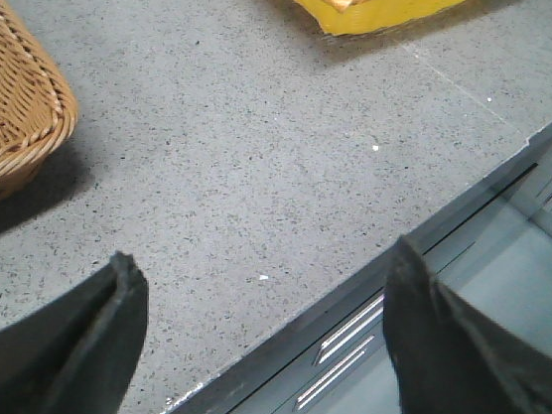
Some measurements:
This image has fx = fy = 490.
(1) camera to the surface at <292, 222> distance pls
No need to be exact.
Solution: That's 32 centimetres.
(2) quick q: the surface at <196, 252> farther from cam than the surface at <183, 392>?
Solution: yes
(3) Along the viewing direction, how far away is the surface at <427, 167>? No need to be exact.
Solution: 36 centimetres, roughly.
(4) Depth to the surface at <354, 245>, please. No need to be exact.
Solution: The surface at <354, 245> sits about 32 centimetres away.
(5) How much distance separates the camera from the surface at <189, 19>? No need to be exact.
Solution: It's 44 centimetres away.
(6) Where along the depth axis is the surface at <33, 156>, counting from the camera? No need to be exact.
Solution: 26 centimetres from the camera.
